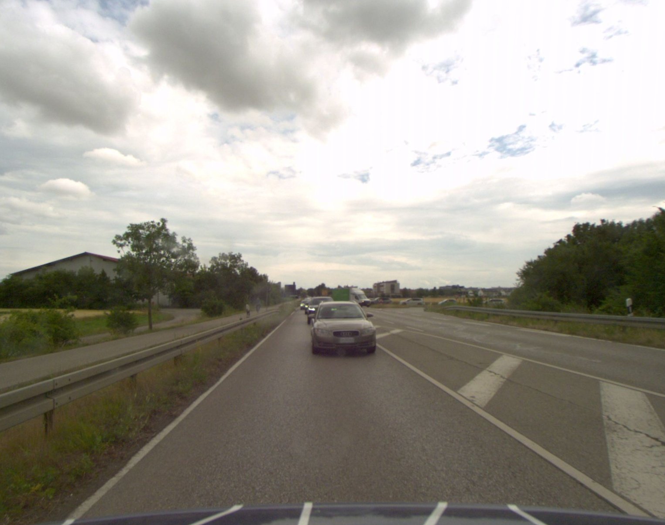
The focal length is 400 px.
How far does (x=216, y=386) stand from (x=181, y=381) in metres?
0.92

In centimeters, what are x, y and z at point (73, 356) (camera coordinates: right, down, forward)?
(-849, 305, 1221)

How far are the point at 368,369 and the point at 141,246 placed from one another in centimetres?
1756

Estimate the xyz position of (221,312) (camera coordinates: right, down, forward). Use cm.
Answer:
(-1177, 535, 4068)

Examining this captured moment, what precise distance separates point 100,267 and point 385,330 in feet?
224

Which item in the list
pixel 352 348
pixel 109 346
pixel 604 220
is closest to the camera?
pixel 352 348

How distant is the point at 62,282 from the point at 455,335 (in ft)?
199

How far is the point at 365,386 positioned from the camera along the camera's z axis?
7236 mm

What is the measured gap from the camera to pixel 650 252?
65.1 ft

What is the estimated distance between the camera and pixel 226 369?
8782mm

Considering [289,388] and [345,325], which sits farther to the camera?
[345,325]

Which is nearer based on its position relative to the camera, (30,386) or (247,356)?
(30,386)

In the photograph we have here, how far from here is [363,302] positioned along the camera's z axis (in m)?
64.9

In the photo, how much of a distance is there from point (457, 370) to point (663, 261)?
16900mm

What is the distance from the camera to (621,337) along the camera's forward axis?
41.8 ft

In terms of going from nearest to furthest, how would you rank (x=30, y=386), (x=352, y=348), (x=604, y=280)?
(x=30, y=386), (x=352, y=348), (x=604, y=280)

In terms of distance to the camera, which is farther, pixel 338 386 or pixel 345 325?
pixel 345 325

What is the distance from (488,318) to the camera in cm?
2362

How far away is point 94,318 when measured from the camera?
37.4 meters

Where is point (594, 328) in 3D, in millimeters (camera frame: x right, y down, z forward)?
(9283, 2400, 14607)

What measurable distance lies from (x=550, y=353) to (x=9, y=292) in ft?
230

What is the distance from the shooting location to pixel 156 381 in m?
6.71

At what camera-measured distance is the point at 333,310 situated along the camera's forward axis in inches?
476
